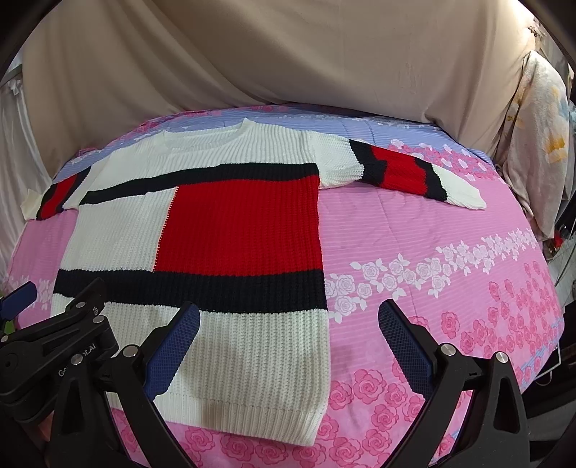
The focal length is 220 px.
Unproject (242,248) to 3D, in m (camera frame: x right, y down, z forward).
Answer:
(-0.058, 0.008, 0.284)

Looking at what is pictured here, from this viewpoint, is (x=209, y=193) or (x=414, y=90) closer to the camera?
(x=209, y=193)

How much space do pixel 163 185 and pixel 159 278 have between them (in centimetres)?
19.0

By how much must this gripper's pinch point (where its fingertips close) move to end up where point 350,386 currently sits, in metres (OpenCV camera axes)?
(0.064, 0.112, 0.058)

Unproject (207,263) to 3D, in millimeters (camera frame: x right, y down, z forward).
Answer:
(-102, 27, 270)

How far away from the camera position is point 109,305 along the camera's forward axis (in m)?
0.230

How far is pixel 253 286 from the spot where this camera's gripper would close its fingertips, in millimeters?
128

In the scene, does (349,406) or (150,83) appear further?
(150,83)

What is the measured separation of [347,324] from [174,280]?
21.7 cm

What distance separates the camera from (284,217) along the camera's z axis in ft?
1.026

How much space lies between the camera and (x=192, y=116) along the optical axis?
487mm

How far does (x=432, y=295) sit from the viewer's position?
0.806ft

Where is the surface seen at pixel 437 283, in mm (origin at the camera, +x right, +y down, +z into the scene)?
(208, 57, 255)

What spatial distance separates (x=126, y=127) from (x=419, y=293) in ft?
2.765

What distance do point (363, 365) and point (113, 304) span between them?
33.0cm

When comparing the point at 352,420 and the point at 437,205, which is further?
the point at 437,205

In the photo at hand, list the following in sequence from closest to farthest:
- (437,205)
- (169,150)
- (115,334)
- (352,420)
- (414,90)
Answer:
(352,420), (115,334), (437,205), (169,150), (414,90)

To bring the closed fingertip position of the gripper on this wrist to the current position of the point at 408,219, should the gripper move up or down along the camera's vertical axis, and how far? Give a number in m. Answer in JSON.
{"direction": "up", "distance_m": 0.072}

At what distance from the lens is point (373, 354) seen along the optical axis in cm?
20.8

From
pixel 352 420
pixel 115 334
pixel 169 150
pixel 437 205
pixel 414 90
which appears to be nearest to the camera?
pixel 352 420

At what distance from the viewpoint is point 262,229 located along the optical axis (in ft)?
0.991

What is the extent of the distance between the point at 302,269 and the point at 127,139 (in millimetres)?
567

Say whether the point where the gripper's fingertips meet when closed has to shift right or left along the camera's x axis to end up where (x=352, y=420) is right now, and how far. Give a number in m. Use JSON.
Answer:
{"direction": "right", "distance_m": 0.065}

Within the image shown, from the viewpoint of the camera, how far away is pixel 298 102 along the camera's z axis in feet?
1.865

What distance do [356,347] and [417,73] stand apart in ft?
2.458

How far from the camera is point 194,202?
1.089 ft

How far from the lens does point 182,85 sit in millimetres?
466
